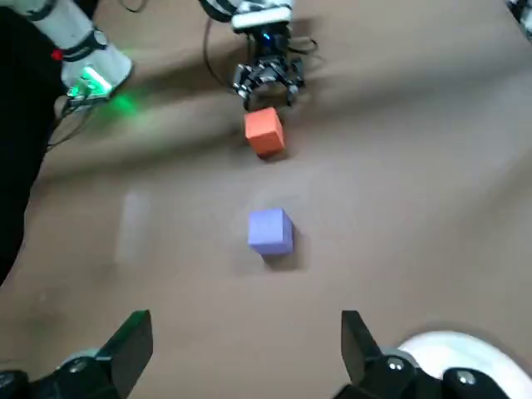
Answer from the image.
Q: In terms of depth, which comes first from the camera: the orange block seen at column 264, row 136 or the purple block seen at column 270, row 224?
A: The purple block.
Q: Teleop here, how wide is the purple block seen at column 270, row 224 so I can set the jaws?
A: 75 millimeters.
Q: How far would I have to move to get from the purple block seen at column 270, row 224 to the orange block seen at column 264, row 136 in a straight line?
A: 189 millimeters.
